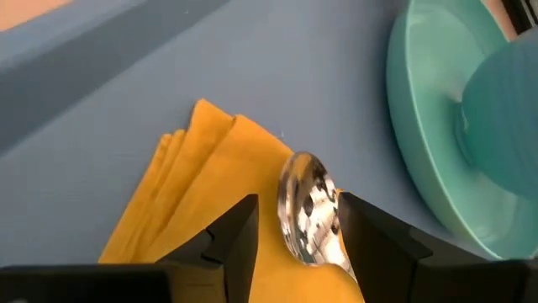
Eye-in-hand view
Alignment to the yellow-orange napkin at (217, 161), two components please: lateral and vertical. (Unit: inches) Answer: Left 1.3in and up 0.5in.
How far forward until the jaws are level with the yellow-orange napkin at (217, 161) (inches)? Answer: ~0.4in.
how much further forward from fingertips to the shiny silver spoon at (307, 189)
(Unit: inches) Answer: ~0.5in.
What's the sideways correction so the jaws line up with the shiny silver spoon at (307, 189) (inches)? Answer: Right 0.2in.
